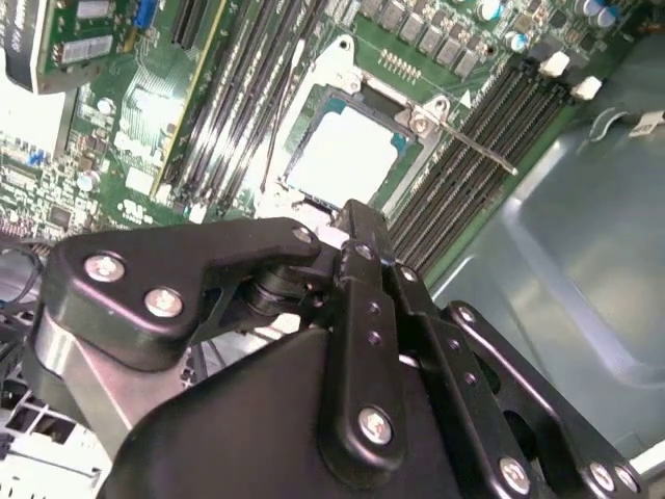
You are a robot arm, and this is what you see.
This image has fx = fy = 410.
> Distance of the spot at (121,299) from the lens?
Roughly 6.4 cm
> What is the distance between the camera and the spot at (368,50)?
Roughly 19.6 cm
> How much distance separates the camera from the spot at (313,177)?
Roughly 22.1 cm
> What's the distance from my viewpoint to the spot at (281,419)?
Roughly 6.3 cm
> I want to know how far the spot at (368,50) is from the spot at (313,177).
Roughly 6.8 cm
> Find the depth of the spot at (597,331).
Roughly 15.2 cm
